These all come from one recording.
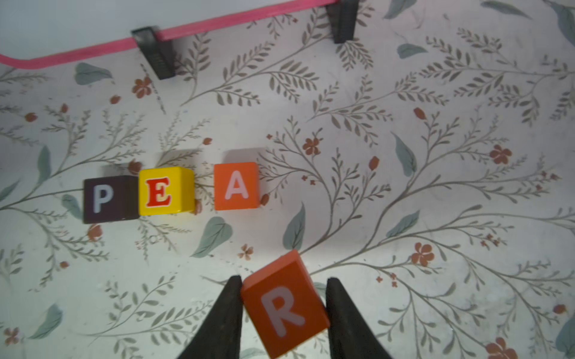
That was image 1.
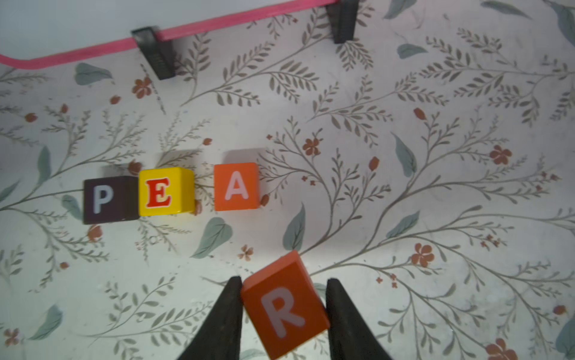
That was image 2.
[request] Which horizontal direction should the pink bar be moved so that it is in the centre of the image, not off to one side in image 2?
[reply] right
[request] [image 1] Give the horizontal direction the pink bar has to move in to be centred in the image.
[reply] right
